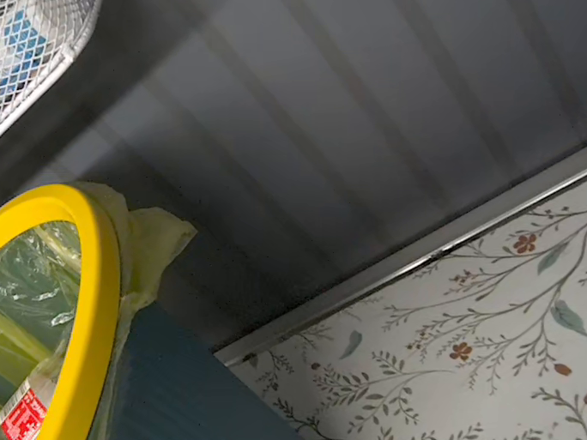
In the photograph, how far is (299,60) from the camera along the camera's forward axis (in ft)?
1.460

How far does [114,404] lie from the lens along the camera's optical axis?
0.711 feet

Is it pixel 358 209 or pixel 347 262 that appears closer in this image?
pixel 358 209

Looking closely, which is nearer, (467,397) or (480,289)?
(467,397)

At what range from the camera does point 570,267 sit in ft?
1.533

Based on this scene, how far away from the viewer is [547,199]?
0.517 meters

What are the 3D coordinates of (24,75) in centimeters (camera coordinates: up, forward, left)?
(7.1, 28.0, 14.1)

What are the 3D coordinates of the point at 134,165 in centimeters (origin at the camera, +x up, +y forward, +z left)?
(4.3, 47.6, 13.8)

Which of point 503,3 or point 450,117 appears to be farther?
point 450,117

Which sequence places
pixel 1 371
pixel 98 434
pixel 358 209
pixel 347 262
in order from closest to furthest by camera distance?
1. pixel 98 434
2. pixel 1 371
3. pixel 358 209
4. pixel 347 262

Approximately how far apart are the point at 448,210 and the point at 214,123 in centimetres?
23.1

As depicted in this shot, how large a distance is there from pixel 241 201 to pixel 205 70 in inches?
5.02

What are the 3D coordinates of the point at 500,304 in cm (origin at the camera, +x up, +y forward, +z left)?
(-5.9, 48.0, -14.4)

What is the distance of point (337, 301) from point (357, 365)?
78mm

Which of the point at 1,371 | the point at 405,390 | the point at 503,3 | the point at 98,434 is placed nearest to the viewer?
the point at 98,434

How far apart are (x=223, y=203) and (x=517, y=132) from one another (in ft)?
0.792

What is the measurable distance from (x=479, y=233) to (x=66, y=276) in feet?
1.117

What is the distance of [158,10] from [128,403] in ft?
0.881

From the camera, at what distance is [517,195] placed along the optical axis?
0.536 m

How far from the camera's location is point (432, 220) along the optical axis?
575mm

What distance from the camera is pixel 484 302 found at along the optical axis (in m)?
0.487

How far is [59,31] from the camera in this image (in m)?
0.272

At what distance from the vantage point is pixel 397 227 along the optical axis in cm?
57.2
